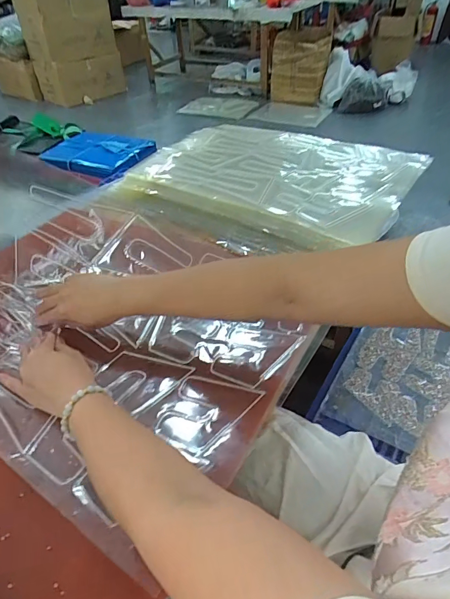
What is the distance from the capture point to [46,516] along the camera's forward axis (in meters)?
0.401

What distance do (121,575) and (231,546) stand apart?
8.17 inches

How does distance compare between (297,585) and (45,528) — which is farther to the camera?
(45,528)

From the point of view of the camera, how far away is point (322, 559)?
202mm

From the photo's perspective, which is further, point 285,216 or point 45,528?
point 285,216

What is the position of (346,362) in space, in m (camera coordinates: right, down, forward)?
(0.262, 0.136, 0.865)

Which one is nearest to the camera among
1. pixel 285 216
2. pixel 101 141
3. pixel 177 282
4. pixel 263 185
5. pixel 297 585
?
pixel 297 585

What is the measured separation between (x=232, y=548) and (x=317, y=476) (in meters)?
0.319

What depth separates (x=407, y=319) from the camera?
0.378 m

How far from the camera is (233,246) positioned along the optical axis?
76.4 cm

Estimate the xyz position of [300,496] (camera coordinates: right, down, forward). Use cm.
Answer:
(9.5, 24.7, 50.0)

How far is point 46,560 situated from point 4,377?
0.797 ft

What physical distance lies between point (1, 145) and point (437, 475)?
2742 millimetres

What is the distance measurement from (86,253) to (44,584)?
46.4cm

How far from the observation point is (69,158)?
2251 mm

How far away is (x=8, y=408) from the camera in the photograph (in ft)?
1.634

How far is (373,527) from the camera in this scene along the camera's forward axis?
460mm

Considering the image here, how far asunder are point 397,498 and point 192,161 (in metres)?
0.830

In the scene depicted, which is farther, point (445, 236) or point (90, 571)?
point (90, 571)

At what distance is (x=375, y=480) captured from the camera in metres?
0.483

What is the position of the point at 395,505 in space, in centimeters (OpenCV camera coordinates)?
(12.2, 14.7, 28.4)

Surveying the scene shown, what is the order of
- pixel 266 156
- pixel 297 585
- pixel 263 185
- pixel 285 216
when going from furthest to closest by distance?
pixel 266 156, pixel 263 185, pixel 285 216, pixel 297 585

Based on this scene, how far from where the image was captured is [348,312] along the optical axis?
403 millimetres
